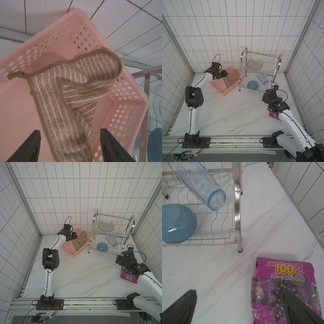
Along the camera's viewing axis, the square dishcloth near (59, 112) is 196 millimeters out.
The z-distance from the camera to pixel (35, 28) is 191 millimeters.
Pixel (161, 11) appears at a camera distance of 205 millimeters.
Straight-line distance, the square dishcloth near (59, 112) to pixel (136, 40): 280 millimeters.
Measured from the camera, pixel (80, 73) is 230 millimeters away.
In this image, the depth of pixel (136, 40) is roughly 287 millimeters.
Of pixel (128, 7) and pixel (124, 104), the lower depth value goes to pixel (128, 7).
